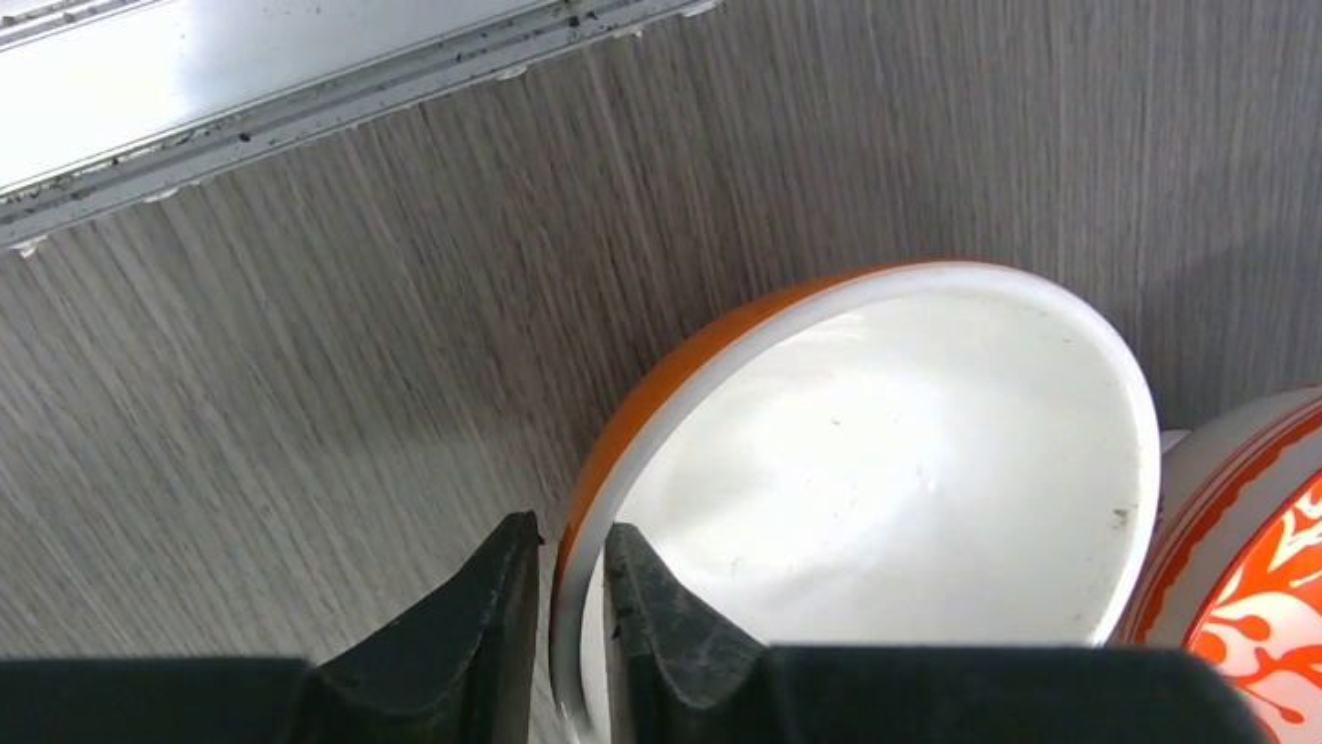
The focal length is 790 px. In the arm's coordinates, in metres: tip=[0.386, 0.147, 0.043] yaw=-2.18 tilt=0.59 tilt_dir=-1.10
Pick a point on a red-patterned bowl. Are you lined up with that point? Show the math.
Red-patterned bowl: at (1271, 461)
Spot straight below the gripper: (529, 484)
Error right in the picture ~ 0.143 m
Error up in the picture ~ 0.008 m
Picture right, in the arm's axes = (cos(yaw), sin(yaw)) = (cos(-2.18), sin(-2.18)) = (-0.572, -0.820)
Picture up, in the arm's axes = (-sin(yaw), cos(yaw)) = (0.820, -0.572)
Move = error right * picture right + error up * picture up = 0.143 * (-0.572, -0.820) + 0.008 * (0.820, -0.572) = (-0.075, -0.122) m
Target = tip + move = (0.386, 0.147) + (-0.075, -0.122) = (0.311, 0.025) m
Distance to move = sqrt((-0.075)**2 + (-0.122)**2) = 0.143 m
Lined up (within 0.02 m)? 0.143 >= 0.02, so no
